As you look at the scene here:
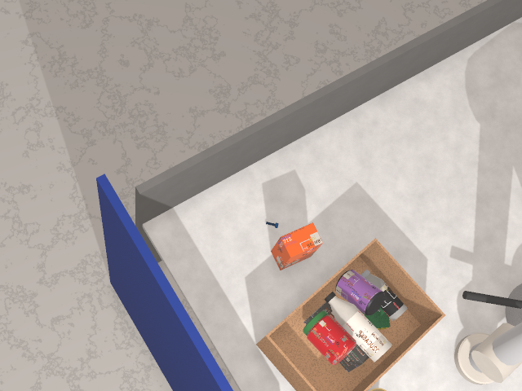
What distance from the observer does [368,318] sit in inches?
87.14

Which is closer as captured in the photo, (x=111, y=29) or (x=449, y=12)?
(x=111, y=29)

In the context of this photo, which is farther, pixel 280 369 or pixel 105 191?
pixel 280 369

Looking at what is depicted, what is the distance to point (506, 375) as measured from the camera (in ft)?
6.804

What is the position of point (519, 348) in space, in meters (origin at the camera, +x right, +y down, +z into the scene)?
(0.592, 0.351, 1.934)

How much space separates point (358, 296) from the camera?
2130mm

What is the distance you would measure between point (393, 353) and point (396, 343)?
0.051m

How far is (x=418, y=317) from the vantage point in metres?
2.247

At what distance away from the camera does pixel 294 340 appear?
2209 mm

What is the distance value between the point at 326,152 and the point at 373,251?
1.122ft

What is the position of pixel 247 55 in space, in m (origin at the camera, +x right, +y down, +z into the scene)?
(-0.050, -0.520, 3.135)

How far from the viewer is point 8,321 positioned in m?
2.734

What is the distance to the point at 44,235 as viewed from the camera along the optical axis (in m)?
2.832

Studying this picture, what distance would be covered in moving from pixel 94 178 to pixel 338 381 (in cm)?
119.1

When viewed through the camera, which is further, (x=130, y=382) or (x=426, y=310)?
(x=130, y=382)

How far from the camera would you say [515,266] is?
92.96 inches

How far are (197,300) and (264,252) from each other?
0.223 metres
